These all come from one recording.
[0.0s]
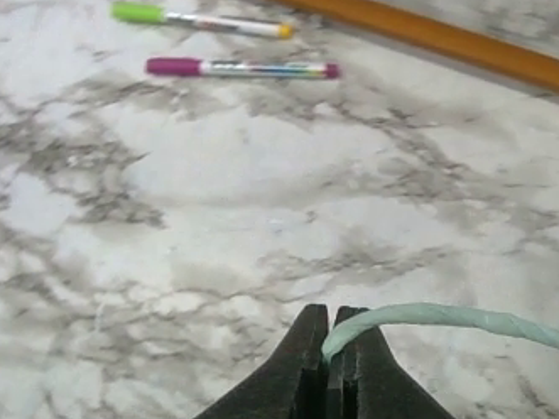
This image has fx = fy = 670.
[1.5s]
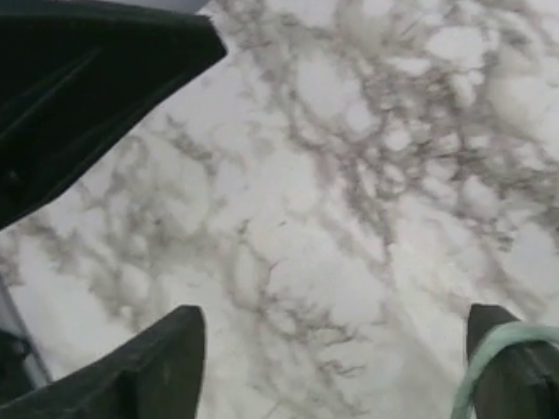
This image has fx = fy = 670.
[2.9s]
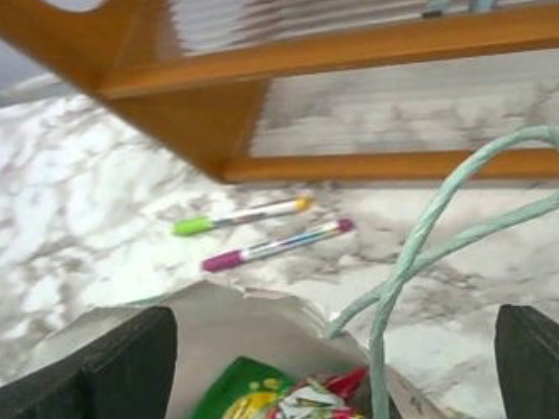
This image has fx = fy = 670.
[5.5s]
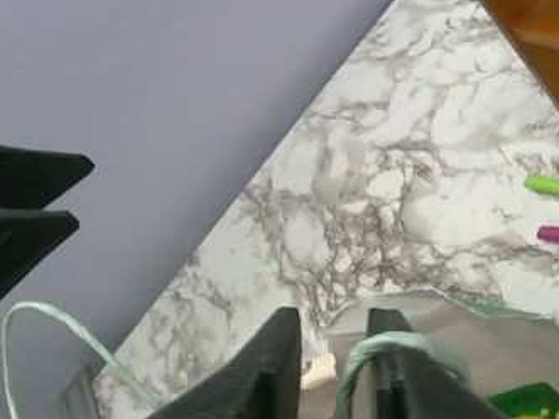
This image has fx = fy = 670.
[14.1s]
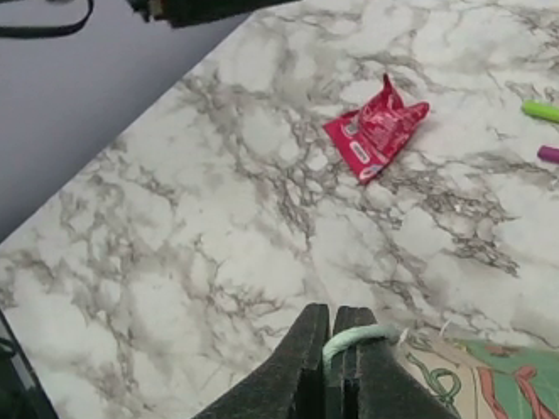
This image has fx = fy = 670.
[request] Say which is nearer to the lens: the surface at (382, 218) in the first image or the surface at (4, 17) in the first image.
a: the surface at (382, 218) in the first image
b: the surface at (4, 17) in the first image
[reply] a
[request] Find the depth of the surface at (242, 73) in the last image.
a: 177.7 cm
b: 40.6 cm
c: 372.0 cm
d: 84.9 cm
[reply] d
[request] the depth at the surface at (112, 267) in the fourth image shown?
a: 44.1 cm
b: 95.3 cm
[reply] b
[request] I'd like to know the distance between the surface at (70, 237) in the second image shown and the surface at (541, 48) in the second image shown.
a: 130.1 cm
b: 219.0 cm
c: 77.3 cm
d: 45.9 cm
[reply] d
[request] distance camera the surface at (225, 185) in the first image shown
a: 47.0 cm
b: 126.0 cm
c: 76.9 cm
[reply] a
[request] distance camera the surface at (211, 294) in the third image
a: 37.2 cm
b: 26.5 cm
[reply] b
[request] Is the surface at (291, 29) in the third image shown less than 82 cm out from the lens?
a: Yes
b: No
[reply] a
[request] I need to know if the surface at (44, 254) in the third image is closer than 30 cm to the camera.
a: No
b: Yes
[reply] a
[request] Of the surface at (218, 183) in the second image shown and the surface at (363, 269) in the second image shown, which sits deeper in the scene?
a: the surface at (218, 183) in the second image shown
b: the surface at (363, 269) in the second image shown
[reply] a
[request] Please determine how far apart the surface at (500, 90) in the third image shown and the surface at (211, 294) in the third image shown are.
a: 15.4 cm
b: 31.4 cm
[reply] b
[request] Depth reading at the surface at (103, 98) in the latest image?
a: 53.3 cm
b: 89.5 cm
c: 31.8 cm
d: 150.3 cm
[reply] b
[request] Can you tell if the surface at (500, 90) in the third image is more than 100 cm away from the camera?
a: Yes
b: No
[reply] b
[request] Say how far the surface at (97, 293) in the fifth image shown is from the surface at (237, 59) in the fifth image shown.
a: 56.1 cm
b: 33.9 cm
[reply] b
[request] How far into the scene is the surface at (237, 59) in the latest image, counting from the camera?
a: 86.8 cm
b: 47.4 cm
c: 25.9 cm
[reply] a
